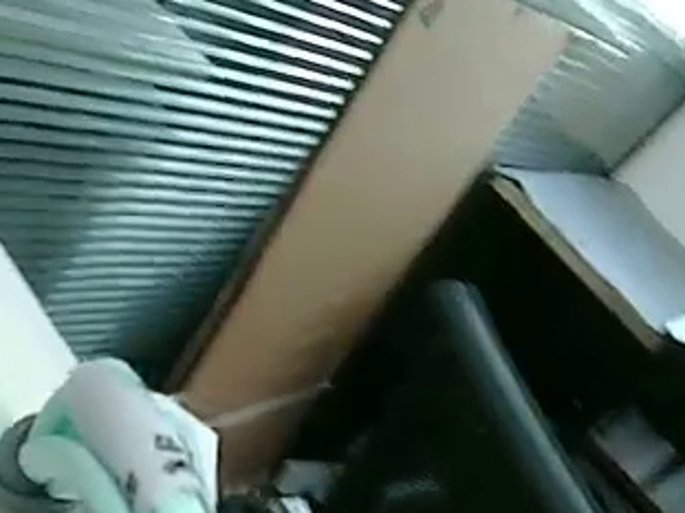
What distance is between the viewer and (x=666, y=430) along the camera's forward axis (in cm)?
133.7

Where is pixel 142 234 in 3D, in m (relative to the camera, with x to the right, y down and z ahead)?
(-0.229, -0.026, 1.128)

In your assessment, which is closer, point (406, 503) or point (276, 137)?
point (406, 503)

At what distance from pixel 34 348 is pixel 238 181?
58.3cm

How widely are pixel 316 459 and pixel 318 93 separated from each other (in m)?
0.831

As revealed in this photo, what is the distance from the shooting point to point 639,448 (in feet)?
4.464

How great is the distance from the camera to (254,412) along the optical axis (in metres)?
1.445

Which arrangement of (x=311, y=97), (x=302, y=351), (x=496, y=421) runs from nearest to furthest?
(x=496, y=421), (x=311, y=97), (x=302, y=351)

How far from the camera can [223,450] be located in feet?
4.767

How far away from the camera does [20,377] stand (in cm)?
59.1

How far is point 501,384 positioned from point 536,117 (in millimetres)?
971

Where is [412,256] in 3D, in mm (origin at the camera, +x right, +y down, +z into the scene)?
(102, 1, 1464)

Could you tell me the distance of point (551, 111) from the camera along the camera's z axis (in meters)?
1.505

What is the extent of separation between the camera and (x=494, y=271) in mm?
1573

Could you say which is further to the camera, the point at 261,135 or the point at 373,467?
the point at 261,135

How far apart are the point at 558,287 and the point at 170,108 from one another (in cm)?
73.9

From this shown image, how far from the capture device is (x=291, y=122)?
3.778 ft
